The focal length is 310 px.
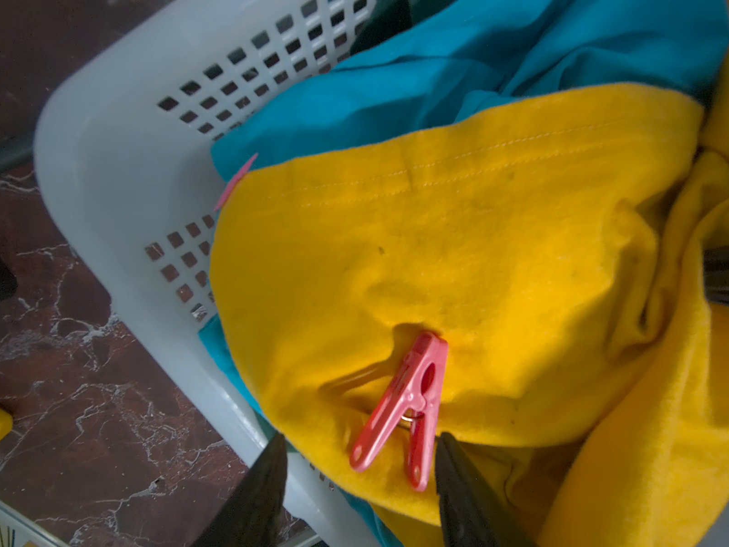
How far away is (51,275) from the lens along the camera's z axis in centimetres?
21.4

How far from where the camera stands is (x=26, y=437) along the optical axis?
0.252 metres

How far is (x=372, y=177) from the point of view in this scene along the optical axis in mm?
126

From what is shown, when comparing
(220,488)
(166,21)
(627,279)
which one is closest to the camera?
(166,21)

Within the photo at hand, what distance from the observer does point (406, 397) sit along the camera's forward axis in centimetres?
11.7

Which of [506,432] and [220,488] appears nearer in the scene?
[506,432]

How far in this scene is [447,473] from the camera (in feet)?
0.271

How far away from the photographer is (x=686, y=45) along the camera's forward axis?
0.125 metres

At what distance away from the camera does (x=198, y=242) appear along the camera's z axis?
15.2 cm

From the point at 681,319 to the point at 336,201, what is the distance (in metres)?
0.140

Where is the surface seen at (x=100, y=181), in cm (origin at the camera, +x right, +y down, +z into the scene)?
(-9.7, -3.2, 11.2)

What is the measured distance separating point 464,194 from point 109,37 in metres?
0.221

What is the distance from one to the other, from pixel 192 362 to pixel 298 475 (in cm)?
8.2

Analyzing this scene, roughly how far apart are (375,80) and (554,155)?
7.9cm

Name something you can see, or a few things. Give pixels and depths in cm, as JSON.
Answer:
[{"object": "clothespin", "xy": [408, 402], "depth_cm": 11.7}, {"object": "basket", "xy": [114, 199], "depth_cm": 11.6}, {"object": "yellow shirt", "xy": [469, 245], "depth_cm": 11.9}]

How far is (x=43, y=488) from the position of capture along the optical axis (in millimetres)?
270

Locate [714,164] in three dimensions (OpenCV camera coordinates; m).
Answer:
(0.143, -0.042, 0.126)
